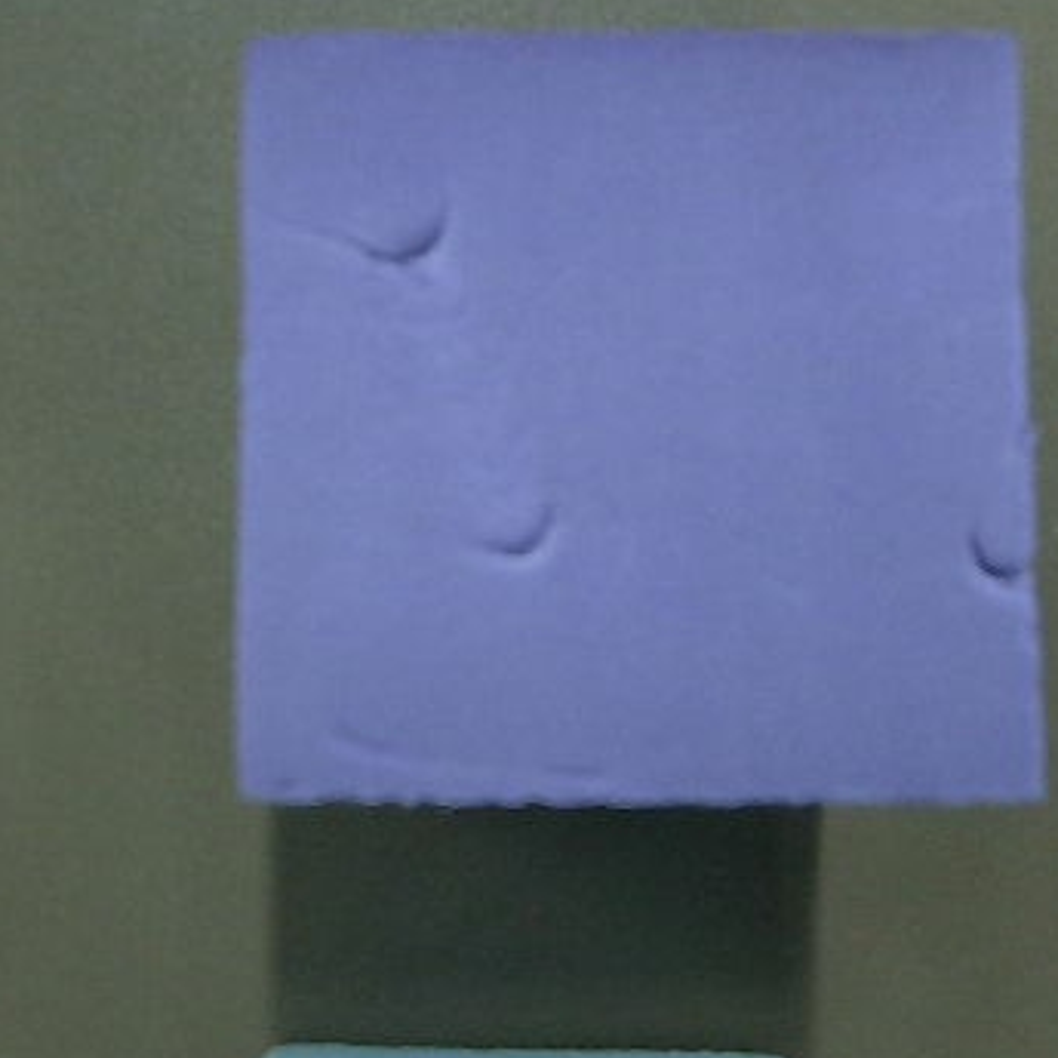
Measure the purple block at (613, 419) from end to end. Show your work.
Real size ~ 6.0 cm
Endpoints: (244, 419), (1025, 419)
Size in pixels = 1025 - 244 = 781 px
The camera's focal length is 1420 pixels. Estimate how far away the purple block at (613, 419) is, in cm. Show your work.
Distance = focal length * real size / size in pixels = 1420 * 6.0 / 781 = 10.9 cm
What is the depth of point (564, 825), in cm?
16.7
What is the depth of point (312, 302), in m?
0.110
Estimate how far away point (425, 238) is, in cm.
11.0
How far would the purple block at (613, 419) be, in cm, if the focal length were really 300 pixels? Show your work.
Distance = focal length * real size / size in pixels = 300 * 6.0 / 781 = 2.3 cm
